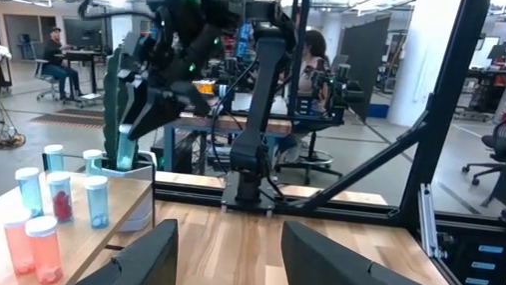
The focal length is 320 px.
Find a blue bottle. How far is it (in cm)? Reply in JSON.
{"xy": [28, 173], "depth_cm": 40.2}
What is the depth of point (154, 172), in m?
0.632
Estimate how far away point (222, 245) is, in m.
0.632
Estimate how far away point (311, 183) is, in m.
2.920
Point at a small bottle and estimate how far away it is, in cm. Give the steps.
Location: (41, 226)
Opposite edges: (40, 217), (48, 283)
Apparent size = sqrt((48 - 40)**2 + (283 - 217)**2) = 66 px
Real size ~ 6.5 cm
Depth = focal length * real size / apparent size = 320 * 6.5 / 66 = 31.5 cm
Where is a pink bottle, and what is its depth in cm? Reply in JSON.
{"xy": [19, 245], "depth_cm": 30.8}
